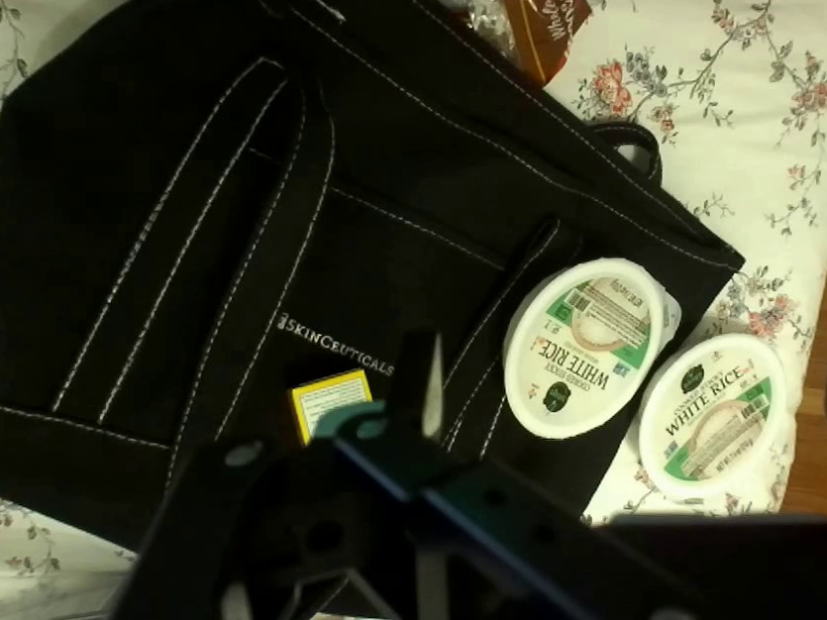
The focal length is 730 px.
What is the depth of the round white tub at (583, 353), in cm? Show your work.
Actual size ~ 13.5 cm
Opposite edges: (529, 431), (631, 262)
Size in pixels = sqrt((631 - 529)**2 + (431 - 262)**2) = 197 px
Distance from the camera = focal length * actual size / size in pixels = 730 * 13.5 / 197 = 50.0 cm
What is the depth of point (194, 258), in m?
0.43
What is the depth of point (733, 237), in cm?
55.3
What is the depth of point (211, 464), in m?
0.10
